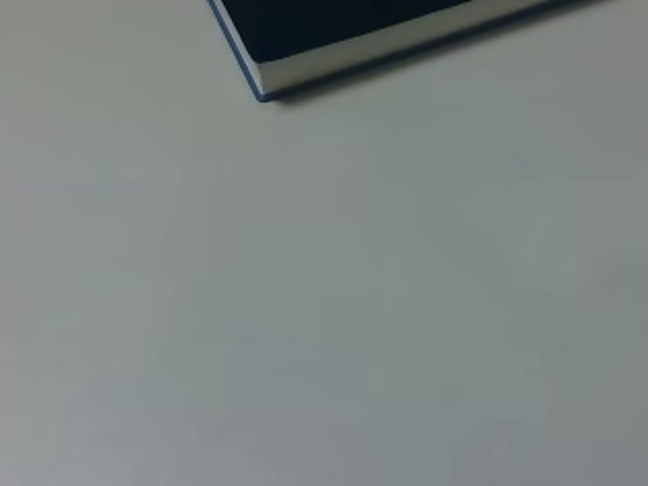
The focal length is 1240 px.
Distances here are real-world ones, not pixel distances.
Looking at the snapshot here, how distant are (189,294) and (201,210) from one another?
0.113 feet

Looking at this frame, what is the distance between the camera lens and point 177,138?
0.455m

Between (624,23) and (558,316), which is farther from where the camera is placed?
(624,23)

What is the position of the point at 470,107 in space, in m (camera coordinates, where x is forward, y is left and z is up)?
(0.458, -0.054, 0.050)

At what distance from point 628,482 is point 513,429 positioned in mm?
38

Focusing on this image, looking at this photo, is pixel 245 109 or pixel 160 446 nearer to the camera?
pixel 160 446

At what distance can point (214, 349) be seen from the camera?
0.406m

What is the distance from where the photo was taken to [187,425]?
391 millimetres

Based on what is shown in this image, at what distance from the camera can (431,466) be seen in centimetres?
38.0

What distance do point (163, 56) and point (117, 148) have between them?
0.149 ft

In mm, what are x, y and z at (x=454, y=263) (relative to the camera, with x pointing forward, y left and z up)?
(421, -44, -7)

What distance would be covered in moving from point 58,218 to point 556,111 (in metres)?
0.183

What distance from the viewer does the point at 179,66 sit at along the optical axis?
474 millimetres

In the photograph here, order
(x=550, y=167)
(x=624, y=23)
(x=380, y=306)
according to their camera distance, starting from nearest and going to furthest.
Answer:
(x=380, y=306)
(x=550, y=167)
(x=624, y=23)

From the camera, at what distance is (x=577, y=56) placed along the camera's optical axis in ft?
1.542

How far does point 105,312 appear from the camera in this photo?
0.415m

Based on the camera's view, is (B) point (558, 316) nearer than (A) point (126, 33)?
Yes

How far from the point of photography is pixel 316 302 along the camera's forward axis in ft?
1.359

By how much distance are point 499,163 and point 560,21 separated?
7.3 centimetres

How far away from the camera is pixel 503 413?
389mm

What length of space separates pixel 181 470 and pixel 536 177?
0.161m

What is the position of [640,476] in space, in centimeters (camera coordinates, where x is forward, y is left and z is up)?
(37.6, -9.6, -7.1)

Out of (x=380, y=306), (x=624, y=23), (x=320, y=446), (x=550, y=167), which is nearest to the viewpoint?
(x=320, y=446)
